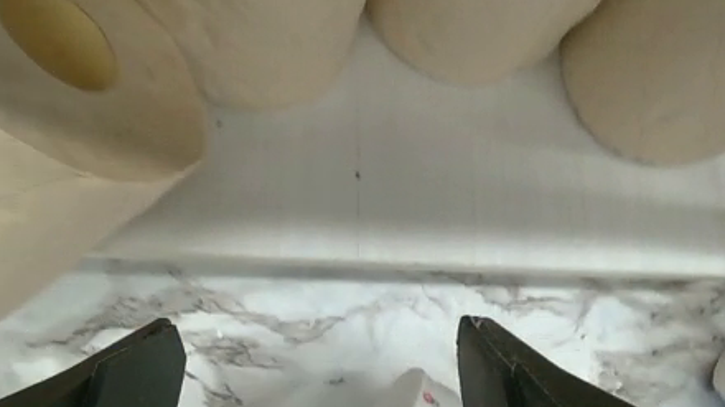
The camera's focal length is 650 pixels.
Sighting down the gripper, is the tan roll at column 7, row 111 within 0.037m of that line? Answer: no
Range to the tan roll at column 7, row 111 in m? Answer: It's about 0.171m away.
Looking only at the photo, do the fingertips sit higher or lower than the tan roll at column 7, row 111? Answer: In the photo, the fingertips appear lower than the tan roll at column 7, row 111.
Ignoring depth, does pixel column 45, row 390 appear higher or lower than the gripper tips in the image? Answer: In the image, pixel column 45, row 390 appears lower than the gripper tips.
